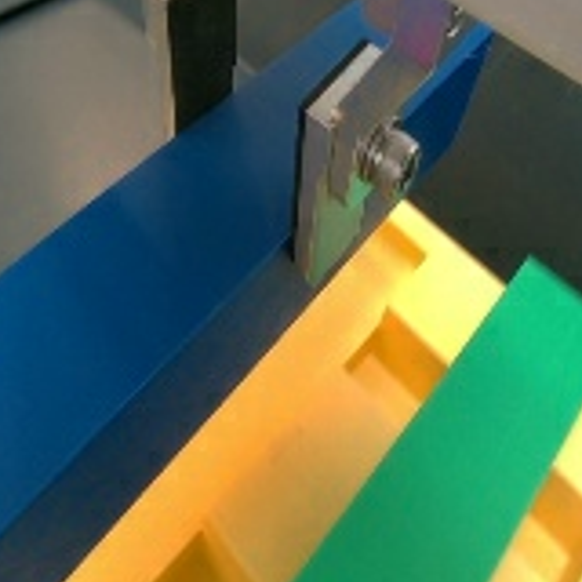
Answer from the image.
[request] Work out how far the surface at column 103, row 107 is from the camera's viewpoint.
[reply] approximately 0.361 m
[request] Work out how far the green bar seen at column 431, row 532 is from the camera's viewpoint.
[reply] approximately 0.161 m
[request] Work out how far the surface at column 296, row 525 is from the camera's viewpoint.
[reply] approximately 0.186 m
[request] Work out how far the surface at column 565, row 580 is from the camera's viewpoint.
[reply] approximately 0.210 m
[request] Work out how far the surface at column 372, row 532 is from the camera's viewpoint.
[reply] approximately 0.158 m
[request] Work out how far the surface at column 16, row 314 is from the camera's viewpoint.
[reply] approximately 0.110 m
